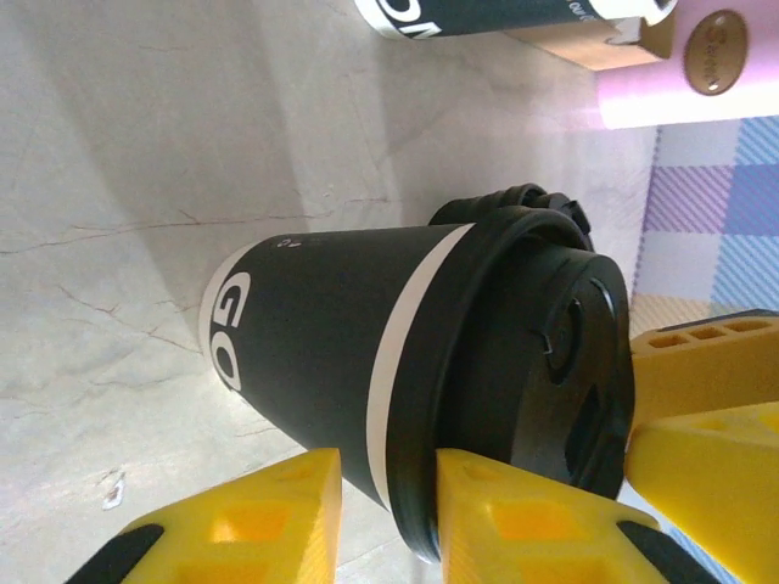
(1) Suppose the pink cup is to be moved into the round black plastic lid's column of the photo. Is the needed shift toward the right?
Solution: no
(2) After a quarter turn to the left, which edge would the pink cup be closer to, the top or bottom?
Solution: top
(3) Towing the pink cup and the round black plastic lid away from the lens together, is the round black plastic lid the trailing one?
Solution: yes
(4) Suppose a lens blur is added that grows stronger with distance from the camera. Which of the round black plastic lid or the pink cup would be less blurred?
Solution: the round black plastic lid
